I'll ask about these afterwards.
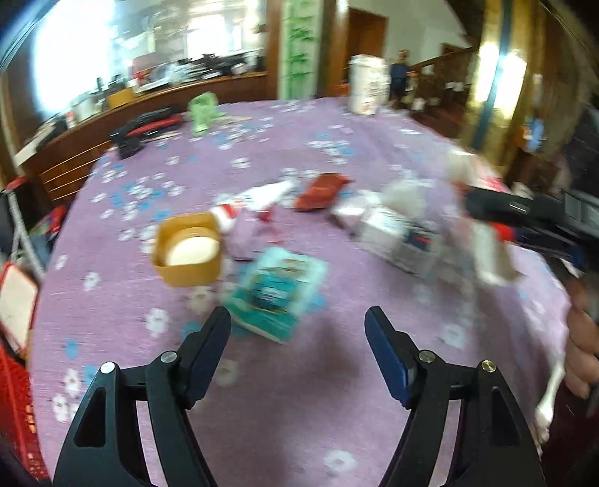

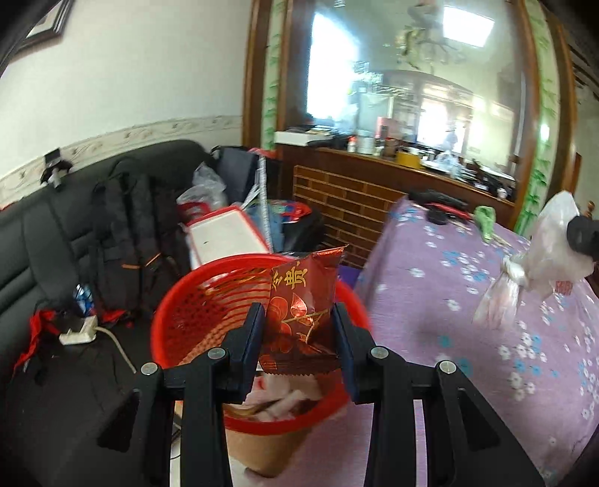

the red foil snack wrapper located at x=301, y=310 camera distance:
3.9 inches
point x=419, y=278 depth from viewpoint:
12.7 inches
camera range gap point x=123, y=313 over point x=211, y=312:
11.5 inches
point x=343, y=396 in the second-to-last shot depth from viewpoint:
5.3 inches
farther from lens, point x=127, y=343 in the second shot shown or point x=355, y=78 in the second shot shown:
point x=355, y=78 in the second shot shown
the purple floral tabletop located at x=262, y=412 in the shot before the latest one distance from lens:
4.9 inches
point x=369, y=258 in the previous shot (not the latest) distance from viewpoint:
8.5 inches
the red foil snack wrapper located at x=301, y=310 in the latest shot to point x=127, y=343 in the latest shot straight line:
26.7 inches
